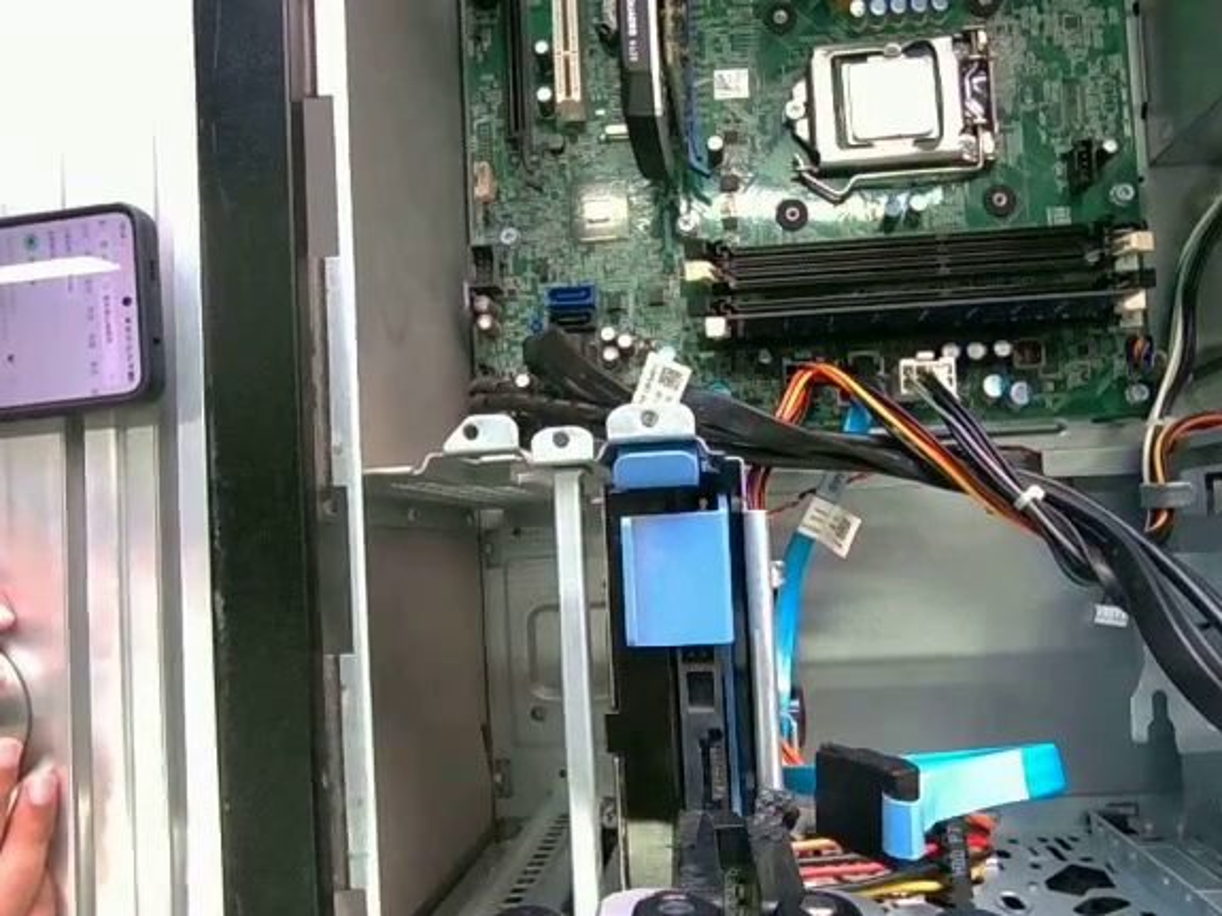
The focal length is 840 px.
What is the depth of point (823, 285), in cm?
29.9
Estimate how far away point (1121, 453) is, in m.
0.303
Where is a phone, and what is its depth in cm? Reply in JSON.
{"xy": [81, 345], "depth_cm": 32.7}
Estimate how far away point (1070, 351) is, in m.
0.300
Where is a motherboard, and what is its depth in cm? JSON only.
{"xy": [889, 190], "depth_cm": 30.5}
